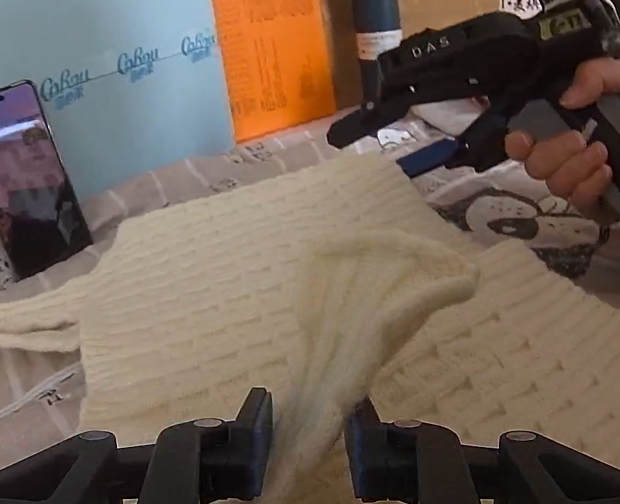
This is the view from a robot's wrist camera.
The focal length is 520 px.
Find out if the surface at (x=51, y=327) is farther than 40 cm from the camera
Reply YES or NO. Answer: NO
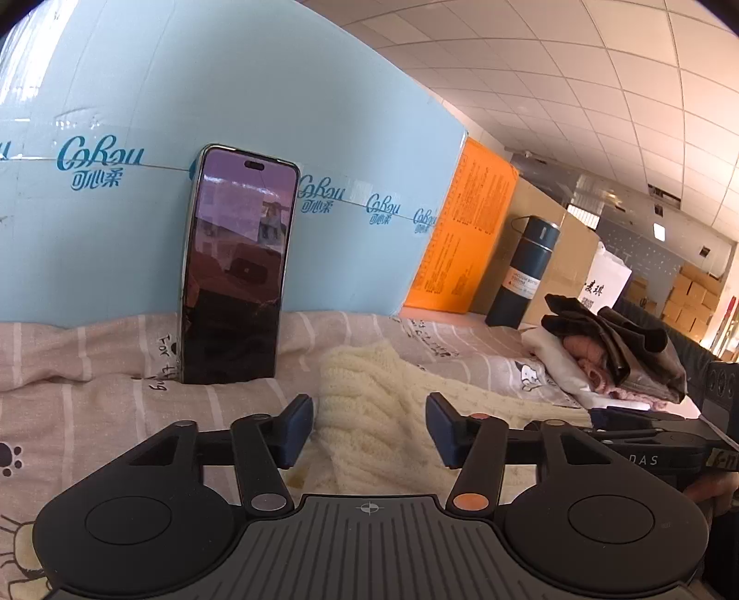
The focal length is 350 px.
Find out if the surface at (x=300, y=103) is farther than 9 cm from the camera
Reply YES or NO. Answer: YES
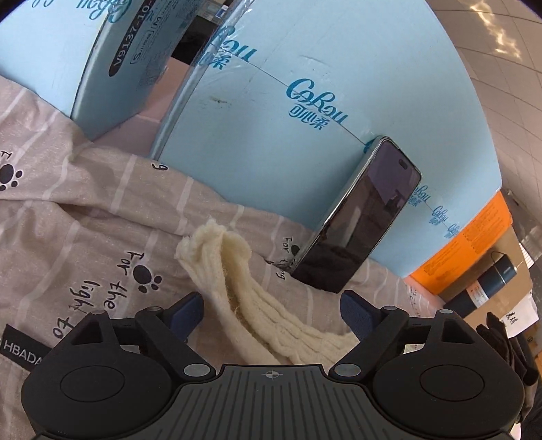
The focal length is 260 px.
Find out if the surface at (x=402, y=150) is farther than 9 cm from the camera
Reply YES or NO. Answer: YES
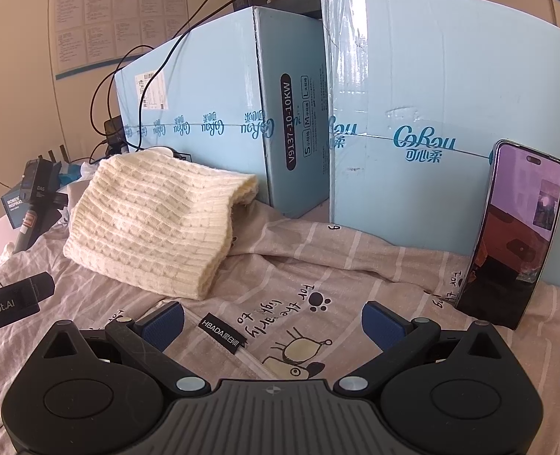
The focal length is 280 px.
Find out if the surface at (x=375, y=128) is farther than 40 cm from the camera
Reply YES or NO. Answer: NO
